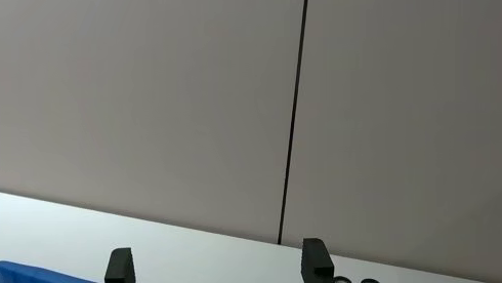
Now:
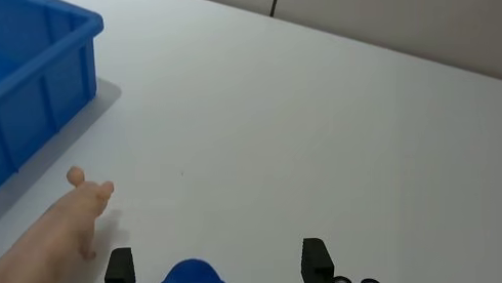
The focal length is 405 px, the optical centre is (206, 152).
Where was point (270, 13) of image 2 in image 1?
[278, 241]
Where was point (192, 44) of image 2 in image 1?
out of view
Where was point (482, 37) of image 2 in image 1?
[469, 250]
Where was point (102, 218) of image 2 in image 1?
out of view
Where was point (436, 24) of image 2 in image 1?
[426, 241]
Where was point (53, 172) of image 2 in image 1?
out of view
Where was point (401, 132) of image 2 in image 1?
out of view
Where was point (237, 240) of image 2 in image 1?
out of view
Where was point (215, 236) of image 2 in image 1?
out of view
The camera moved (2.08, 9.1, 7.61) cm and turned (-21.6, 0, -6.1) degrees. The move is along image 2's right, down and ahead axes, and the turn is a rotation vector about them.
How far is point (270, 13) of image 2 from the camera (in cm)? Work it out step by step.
In image 1: (278, 241)
Lens distortion: small
With the camera's turn undone = (278, 241) rotated by (21.6, 0, 6.1) degrees = (275, 94)
Shift in y = 94 - 13 = 81 px
Pixels from centre = 94 - 152 = -58 px
Depth = (focal length · move down - pixels from centre · move ahead) / shift = (405 · 9.1 - (-58) · 7.61) / 81 = (3685.5 - (-441.38)) / 81 = 4126.88 / 81 = 50.9 cm
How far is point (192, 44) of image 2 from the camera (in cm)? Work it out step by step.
In image 1: out of view, so can't triangulate
Estimated depth ≈ 43.8 cm
